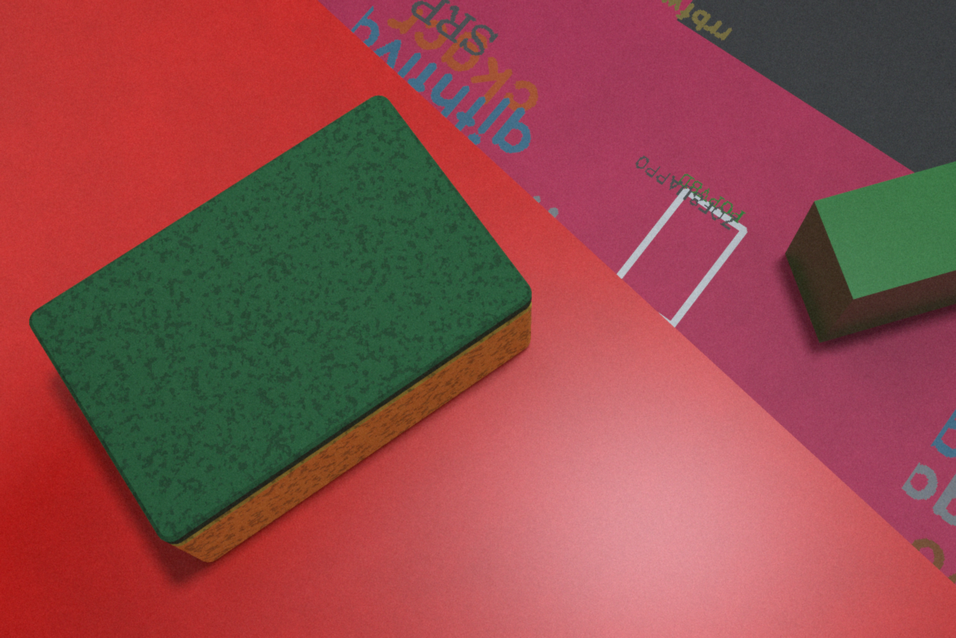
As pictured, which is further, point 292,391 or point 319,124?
point 319,124

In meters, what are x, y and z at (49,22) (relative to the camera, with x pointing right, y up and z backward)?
(-0.127, 0.088, -0.378)

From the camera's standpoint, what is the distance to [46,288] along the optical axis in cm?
35.2

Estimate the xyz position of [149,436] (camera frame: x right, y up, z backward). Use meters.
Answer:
(-0.077, -0.027, -0.296)

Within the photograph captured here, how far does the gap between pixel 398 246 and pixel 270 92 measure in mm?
87

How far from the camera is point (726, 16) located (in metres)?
0.371

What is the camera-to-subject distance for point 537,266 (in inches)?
13.76

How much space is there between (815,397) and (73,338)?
189 mm

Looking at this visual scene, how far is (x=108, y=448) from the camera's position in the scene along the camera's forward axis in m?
0.296

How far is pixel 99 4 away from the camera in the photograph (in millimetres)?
379

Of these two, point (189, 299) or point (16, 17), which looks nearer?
point (189, 299)

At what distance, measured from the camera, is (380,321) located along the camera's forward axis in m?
0.303

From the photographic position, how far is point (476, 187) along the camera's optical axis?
1.172ft

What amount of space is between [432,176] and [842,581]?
0.145 metres

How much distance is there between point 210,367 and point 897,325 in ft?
0.593

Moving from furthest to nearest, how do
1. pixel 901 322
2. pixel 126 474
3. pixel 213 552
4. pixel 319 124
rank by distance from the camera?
pixel 319 124 > pixel 901 322 > pixel 213 552 > pixel 126 474

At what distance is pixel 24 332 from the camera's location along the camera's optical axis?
349 mm
